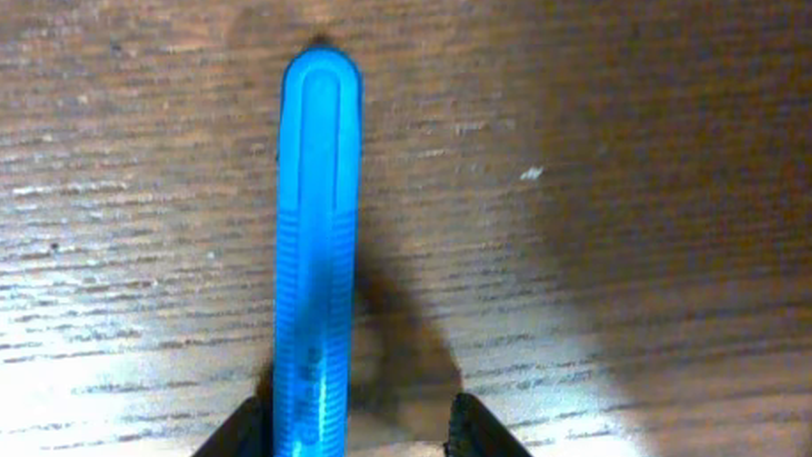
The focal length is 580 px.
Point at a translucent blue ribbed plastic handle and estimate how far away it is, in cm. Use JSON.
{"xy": [320, 130], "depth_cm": 7.5}
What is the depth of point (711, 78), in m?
0.080
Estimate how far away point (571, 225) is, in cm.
8.7
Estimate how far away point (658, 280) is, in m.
0.090
